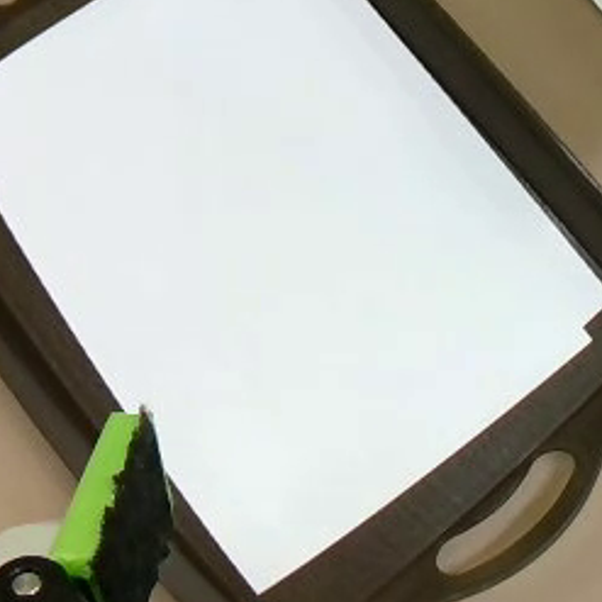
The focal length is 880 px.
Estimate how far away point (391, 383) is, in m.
0.425
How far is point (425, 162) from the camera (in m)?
0.459
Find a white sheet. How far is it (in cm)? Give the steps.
Position in the image: (291, 257)
Edge pixels: (91, 353), (445, 98)
Span in the image = sqrt((445 - 91)**2 + (353 - 98)**2) = 436 px
Physical span ~ 22.6 cm
Distance from the camera = focal length * physical span / span in the image = 880 * 22.6 / 436 = 45.6 cm
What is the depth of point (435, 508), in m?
0.412
